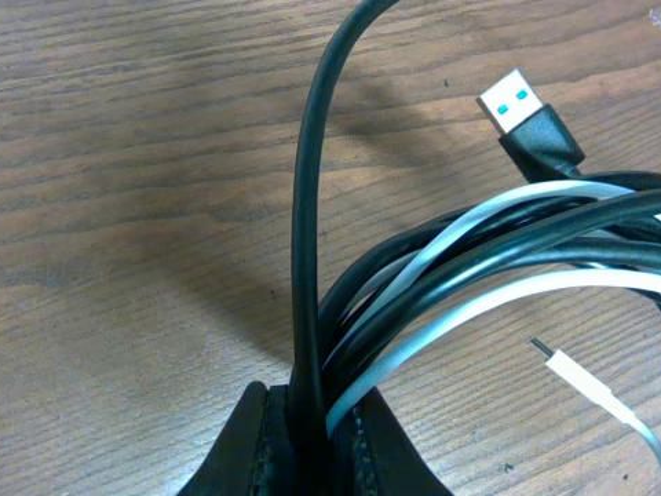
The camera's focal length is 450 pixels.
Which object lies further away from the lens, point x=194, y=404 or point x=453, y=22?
point x=453, y=22
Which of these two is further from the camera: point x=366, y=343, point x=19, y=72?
point x=19, y=72
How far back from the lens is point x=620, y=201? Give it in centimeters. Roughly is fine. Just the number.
8
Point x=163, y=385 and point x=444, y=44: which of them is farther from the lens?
point x=444, y=44
